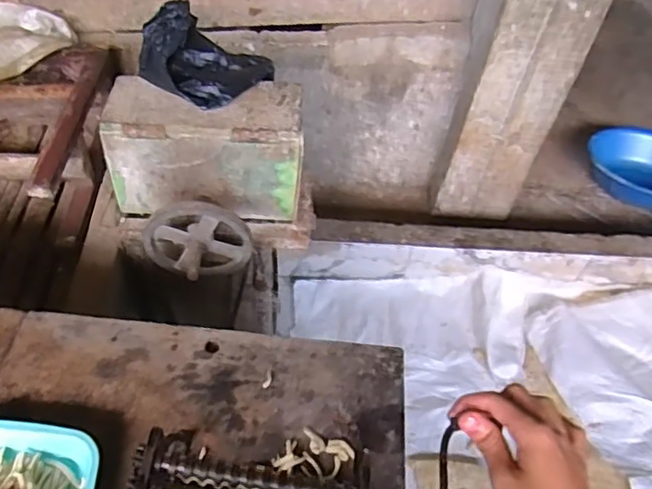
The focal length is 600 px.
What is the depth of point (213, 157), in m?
1.05
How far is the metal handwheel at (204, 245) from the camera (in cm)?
106.2
